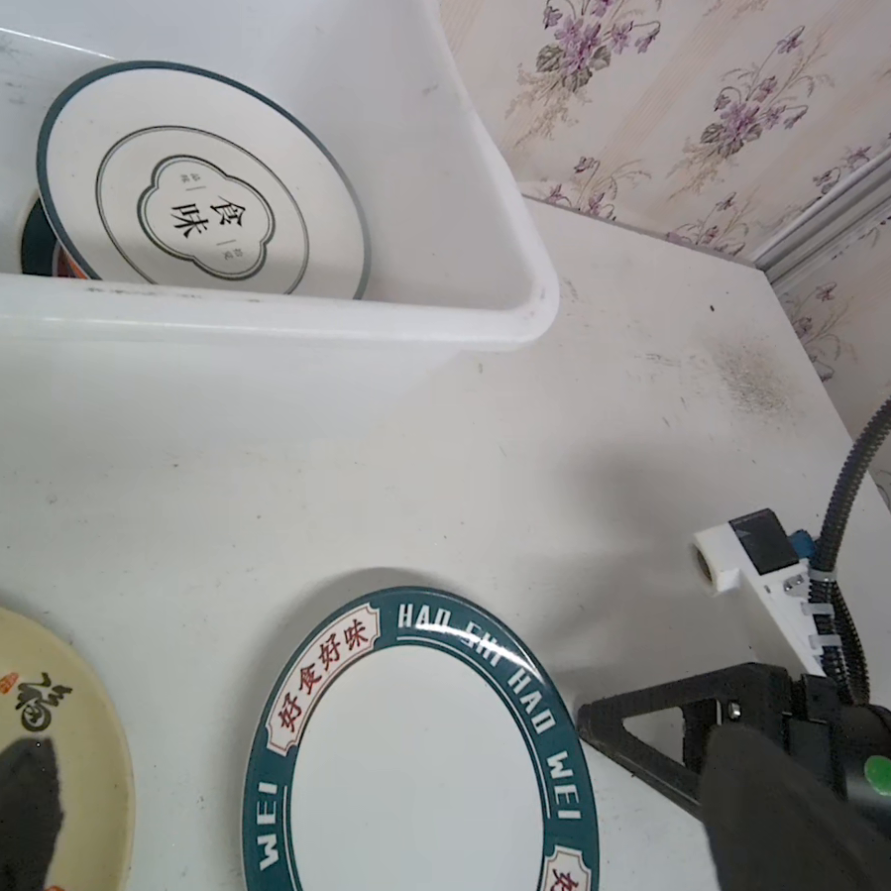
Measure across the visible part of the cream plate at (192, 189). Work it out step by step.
Physical size ≈ 17.4 cm
Edges: (38, 164), (350, 188)
Size in the image = √((350 − 38)² + (188 − 164)²) = 313 px
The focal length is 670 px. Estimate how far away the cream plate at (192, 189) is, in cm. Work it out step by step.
Distance from the camera = focal length × physical size ÷ size in the image = 670 × 17.4 ÷ 313 = 37.2 cm
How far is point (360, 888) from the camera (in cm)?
28.0
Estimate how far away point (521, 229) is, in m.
0.309
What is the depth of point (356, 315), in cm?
23.2
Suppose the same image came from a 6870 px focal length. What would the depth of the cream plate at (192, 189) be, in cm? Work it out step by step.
Distance from the camera = focal length × physical size ÷ size in the image = 6870 × 17.4 ÷ 313 = 381.9 cm
